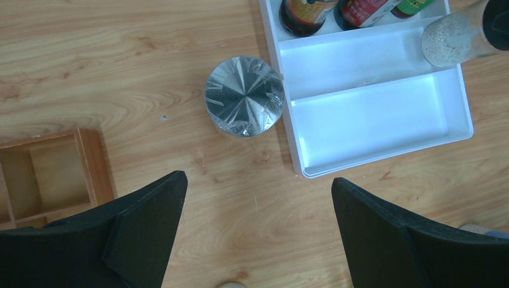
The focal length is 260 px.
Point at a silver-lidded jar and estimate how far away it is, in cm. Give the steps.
Pixel: (244, 93)
Edge pixels: (204, 96), (284, 96)
Apparent size = 284 - 204 = 80 px
Actual size ≈ 6.7 cm
Distance = focal length * actual size / apparent size = 260 * 6.7 / 80 = 21.8 cm
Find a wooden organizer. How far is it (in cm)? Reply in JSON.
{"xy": [55, 184], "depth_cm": 33.3}
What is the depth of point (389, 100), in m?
0.402
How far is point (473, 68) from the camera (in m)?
0.426
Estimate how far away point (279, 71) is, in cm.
34.3
